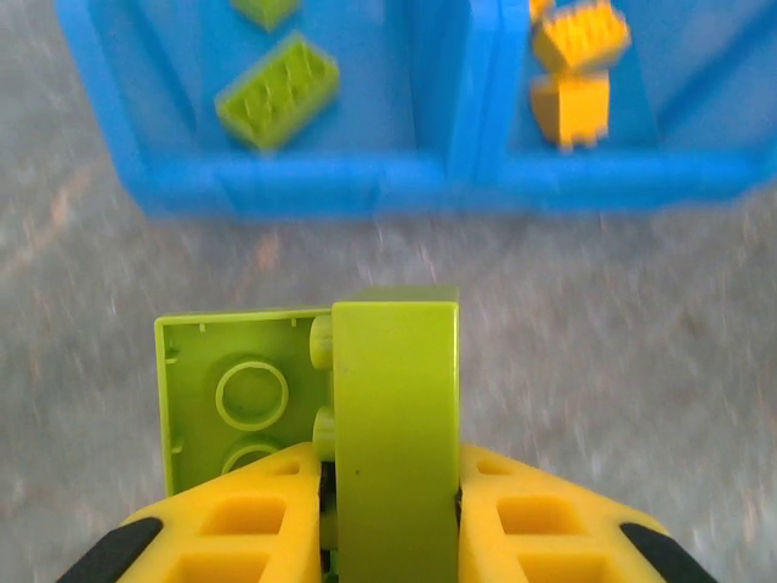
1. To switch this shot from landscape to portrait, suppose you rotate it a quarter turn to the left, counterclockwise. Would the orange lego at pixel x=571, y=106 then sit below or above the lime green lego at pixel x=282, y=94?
above
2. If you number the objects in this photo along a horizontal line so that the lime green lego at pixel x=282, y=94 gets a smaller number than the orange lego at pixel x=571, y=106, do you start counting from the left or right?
left
